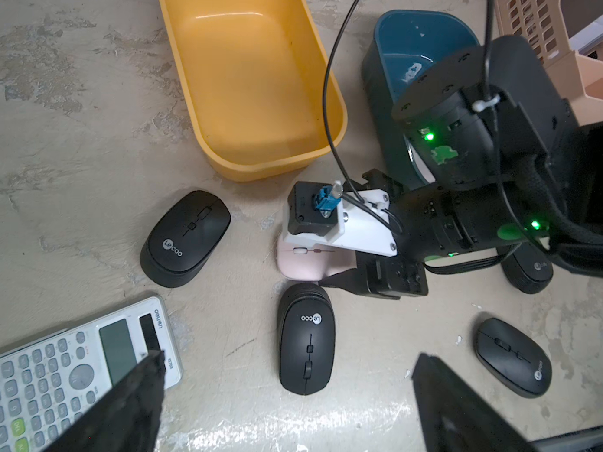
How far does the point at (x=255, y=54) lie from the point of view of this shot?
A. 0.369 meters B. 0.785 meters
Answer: A.
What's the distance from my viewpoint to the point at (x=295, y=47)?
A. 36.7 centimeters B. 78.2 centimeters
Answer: A.
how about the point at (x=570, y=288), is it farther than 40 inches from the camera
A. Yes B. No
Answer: B.
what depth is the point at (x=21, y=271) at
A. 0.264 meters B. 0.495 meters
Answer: A.
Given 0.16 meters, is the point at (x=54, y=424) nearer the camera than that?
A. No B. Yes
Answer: A.
